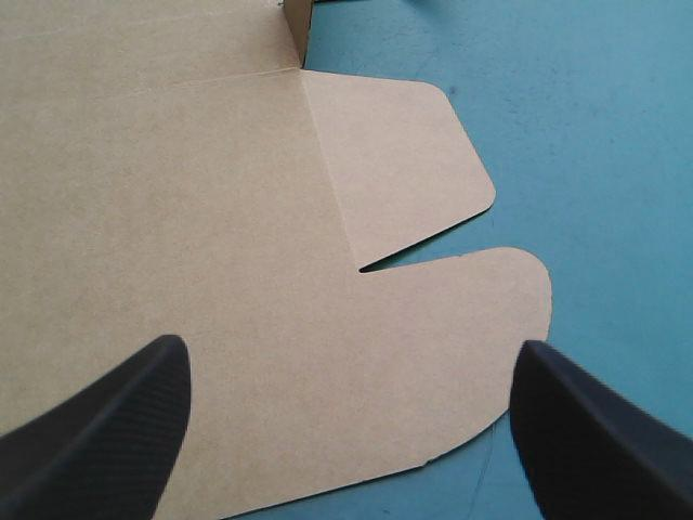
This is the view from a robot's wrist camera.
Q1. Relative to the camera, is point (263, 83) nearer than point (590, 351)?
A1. No

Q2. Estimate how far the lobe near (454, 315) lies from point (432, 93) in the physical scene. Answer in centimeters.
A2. Around 18 cm

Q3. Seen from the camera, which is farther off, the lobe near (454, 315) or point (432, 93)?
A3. Point (432, 93)

